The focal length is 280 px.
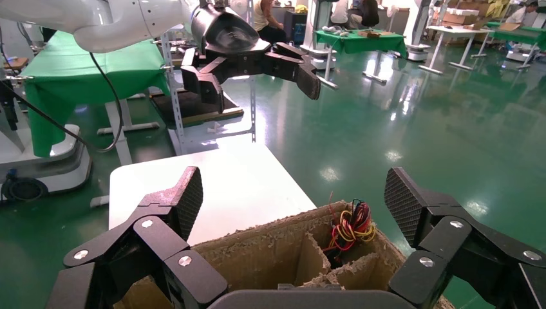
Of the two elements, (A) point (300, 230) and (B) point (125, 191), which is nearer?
(A) point (300, 230)

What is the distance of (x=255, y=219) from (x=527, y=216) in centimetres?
214.3

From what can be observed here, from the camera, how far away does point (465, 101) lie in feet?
12.478

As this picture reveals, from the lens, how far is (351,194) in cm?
204.6

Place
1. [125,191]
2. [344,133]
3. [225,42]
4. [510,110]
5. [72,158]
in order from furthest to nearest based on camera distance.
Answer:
[510,110], [344,133], [72,158], [125,191], [225,42]

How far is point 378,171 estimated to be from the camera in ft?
7.570

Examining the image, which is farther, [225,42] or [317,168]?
[317,168]

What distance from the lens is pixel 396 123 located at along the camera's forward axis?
10.120 feet

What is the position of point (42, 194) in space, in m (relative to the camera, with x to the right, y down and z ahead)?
(-1.374, 0.218, 1.644)

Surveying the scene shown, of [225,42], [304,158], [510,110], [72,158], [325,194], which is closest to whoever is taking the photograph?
[225,42]

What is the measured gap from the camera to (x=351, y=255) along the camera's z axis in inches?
18.79

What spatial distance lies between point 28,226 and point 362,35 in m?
3.974

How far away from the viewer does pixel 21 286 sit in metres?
1.236

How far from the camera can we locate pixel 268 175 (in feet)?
3.300

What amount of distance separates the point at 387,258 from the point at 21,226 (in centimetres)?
191.0

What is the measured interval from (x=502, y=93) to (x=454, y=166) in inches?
106.00

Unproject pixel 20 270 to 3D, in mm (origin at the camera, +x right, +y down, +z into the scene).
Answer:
(-1187, 528, 1298)

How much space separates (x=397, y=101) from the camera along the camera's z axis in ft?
11.961

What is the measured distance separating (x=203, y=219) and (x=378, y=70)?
4814 mm

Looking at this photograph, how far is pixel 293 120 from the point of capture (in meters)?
3.045

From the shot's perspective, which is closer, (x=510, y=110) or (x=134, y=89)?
(x=134, y=89)

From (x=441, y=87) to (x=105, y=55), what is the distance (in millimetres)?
4394

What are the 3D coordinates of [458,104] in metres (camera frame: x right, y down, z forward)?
(2.420, -0.695, 3.671)
